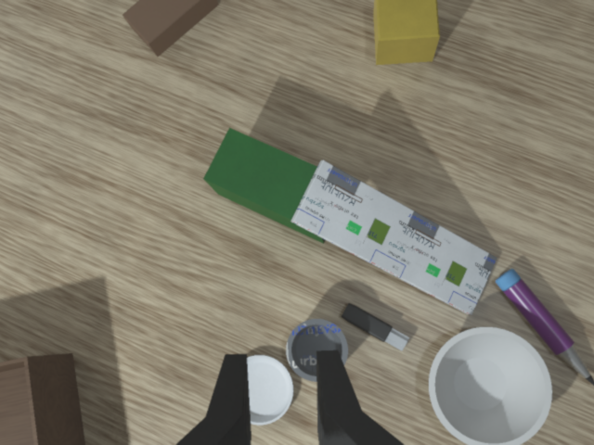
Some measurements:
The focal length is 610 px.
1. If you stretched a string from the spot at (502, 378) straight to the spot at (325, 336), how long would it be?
13.7cm.
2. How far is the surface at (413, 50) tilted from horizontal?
90°.
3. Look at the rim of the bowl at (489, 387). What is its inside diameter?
7.6cm.
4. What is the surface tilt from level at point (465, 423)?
60°.
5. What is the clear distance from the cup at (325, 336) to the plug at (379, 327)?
0.8cm.
